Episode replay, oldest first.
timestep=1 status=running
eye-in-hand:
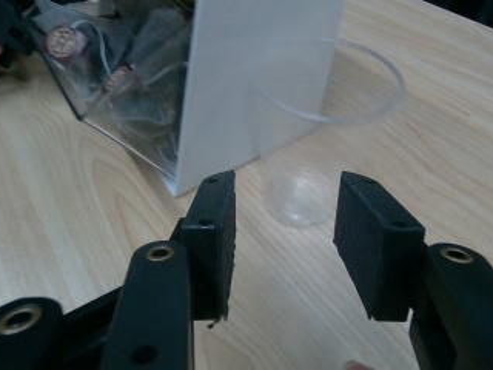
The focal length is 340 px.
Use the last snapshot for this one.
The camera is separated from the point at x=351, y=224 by 3.7 inches.
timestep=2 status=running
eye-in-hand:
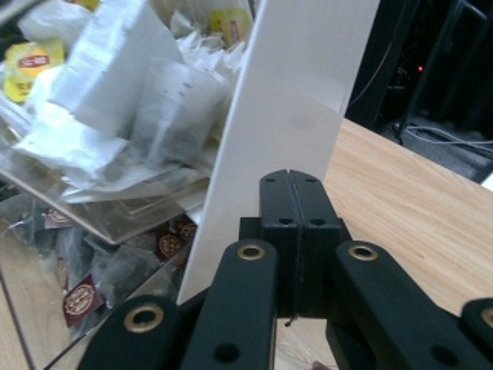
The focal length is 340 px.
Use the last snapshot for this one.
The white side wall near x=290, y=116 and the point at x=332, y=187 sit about 10.3 inches from each other.
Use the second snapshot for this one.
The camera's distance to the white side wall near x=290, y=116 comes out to 5.9 inches.
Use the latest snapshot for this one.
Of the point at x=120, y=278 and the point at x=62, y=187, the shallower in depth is the point at x=62, y=187.
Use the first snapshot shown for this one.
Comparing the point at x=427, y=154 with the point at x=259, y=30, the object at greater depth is the point at x=427, y=154.
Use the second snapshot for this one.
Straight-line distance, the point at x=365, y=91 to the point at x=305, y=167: 61.2 inches.
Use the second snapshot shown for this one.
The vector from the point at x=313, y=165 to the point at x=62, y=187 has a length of 4.9 inches.
